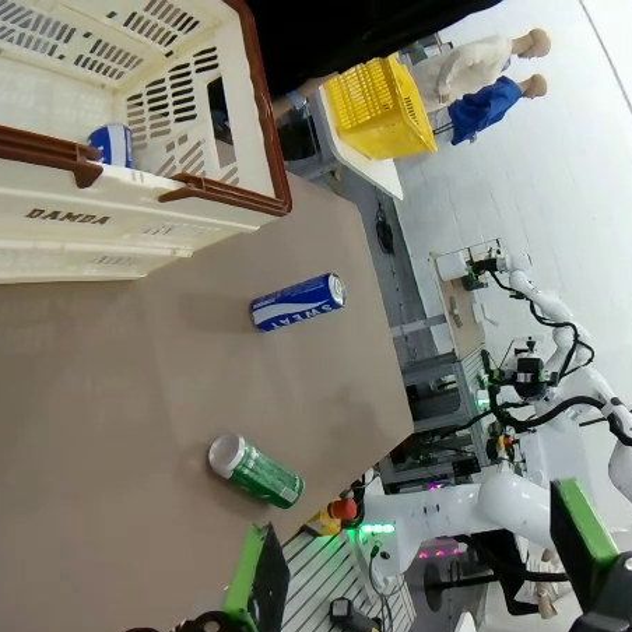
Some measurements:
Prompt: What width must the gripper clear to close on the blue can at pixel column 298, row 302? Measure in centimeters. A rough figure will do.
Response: approximately 5cm

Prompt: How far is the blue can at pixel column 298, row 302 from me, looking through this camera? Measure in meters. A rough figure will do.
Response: approximately 0.70m

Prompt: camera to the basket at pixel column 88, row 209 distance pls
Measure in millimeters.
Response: approximately 287mm

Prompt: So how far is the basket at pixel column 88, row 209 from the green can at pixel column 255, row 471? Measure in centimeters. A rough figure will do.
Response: approximately 37cm

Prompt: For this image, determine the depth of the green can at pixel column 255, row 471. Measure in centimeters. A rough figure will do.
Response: approximately 57cm

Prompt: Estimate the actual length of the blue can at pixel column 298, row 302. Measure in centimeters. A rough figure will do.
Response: approximately 14cm

